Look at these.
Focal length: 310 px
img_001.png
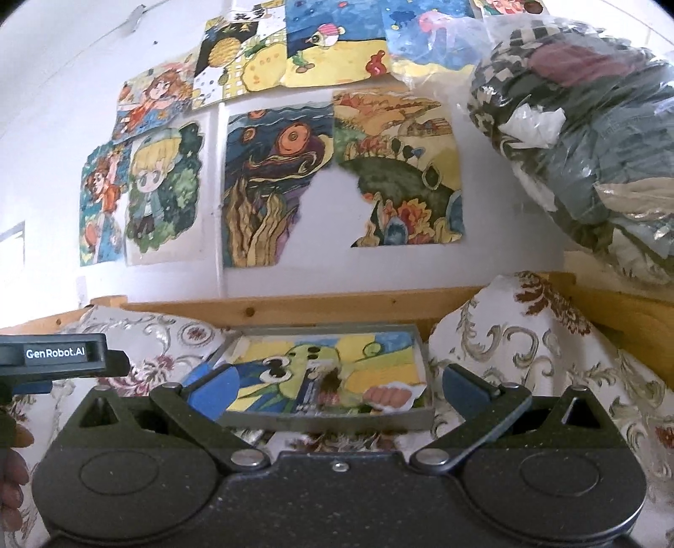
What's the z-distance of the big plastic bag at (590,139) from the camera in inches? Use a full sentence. The big plastic bag at (590,139) is at a depth of 11 inches.
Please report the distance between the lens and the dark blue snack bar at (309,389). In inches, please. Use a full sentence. The dark blue snack bar at (309,389) lies at roughly 17 inches from the camera.
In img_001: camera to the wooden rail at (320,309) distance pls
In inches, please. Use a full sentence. The wooden rail at (320,309) appears at a camera distance of 24 inches.
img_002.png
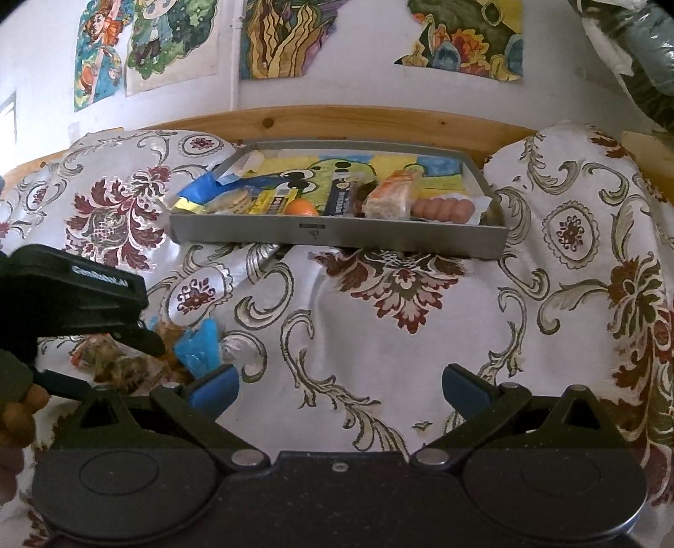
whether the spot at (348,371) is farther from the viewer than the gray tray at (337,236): No.
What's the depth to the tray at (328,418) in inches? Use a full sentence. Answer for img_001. Looking through the camera, the tray at (328,418) is about 14 inches away.
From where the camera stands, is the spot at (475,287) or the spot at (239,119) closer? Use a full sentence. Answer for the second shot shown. For the spot at (475,287) versus the spot at (239,119), closer to the camera is the spot at (475,287).
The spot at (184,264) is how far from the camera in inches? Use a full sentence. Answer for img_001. The distance between the camera and the spot at (184,264) comes out to 27 inches.
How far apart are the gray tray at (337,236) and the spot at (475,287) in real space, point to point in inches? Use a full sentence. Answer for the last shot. As the crow flies, the gray tray at (337,236) to the spot at (475,287) is 5 inches.
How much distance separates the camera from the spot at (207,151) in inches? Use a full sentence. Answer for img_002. The depth of the spot at (207,151) is 16 inches.
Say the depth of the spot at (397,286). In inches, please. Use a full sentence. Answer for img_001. Looking through the camera, the spot at (397,286) is about 25 inches away.
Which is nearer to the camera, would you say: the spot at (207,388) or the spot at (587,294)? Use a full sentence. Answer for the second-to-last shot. Depth-wise, of the spot at (207,388) and the spot at (587,294), the nearer is the spot at (207,388).
